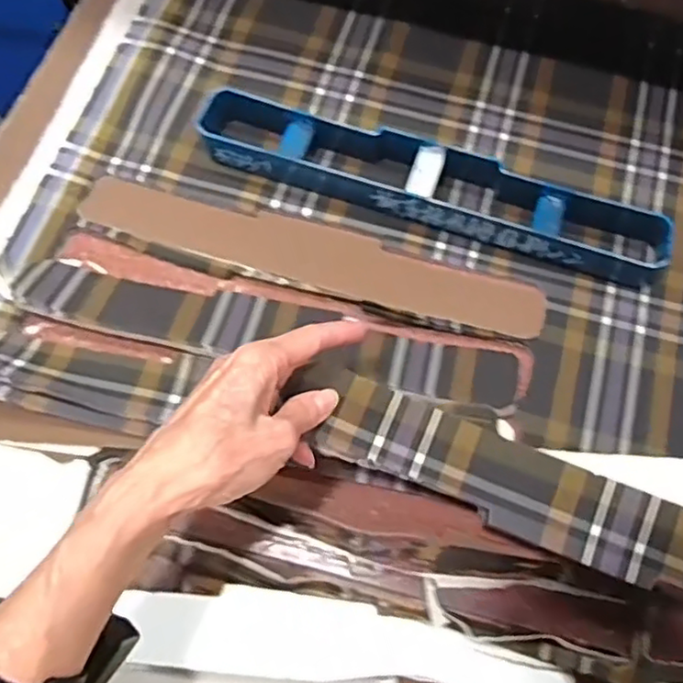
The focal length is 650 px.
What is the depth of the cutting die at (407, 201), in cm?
50.4
